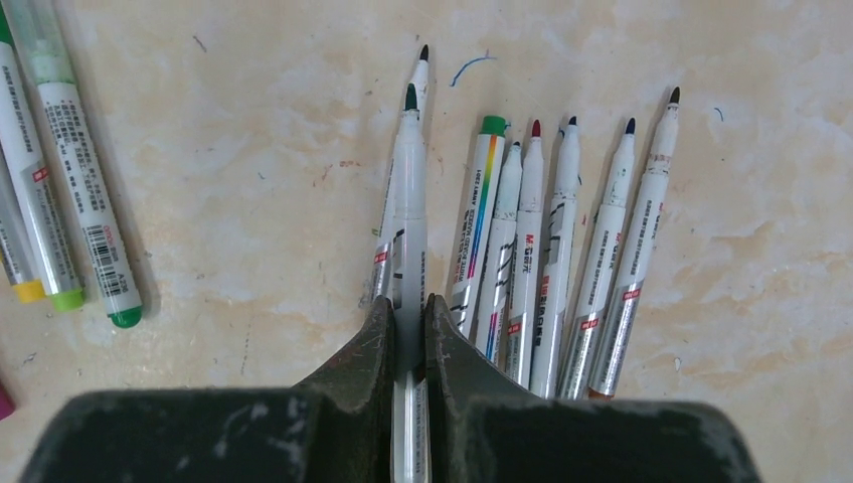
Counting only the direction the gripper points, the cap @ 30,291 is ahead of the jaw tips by 0.011 meters.
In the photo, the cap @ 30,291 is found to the left of the gripper.
